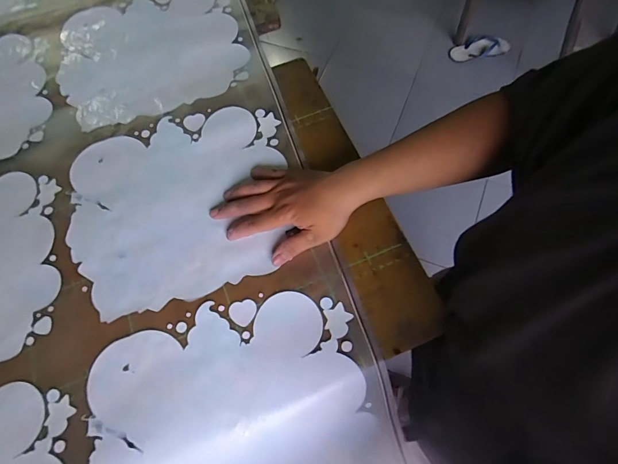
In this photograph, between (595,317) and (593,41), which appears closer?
(595,317)

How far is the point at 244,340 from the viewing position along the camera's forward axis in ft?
1.227

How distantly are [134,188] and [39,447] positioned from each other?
272mm

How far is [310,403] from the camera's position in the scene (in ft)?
1.193

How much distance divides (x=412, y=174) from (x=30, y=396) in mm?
434

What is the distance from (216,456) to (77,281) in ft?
0.758

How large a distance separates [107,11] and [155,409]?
565mm

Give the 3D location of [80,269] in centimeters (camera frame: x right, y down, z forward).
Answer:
(-24.9, 4.0, 41.4)

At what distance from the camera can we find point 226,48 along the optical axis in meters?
0.542

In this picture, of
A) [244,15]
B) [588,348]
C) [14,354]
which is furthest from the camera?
[244,15]

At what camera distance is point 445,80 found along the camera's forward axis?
1665mm

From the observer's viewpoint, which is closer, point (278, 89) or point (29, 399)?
point (29, 399)

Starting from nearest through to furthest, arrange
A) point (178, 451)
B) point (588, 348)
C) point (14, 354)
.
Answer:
1. point (588, 348)
2. point (178, 451)
3. point (14, 354)

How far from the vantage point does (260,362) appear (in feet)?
1.191

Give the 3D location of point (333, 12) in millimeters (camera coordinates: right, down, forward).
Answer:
(108, -970, 1679)

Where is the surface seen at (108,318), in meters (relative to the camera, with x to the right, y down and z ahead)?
(-0.207, 0.089, 0.391)

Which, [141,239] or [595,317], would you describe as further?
[141,239]

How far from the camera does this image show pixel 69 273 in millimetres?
412

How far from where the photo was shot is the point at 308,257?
1.331ft

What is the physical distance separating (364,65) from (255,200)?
1554 millimetres

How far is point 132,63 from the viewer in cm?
53.2

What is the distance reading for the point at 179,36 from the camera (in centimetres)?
55.3

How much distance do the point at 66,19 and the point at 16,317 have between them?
18.20 inches
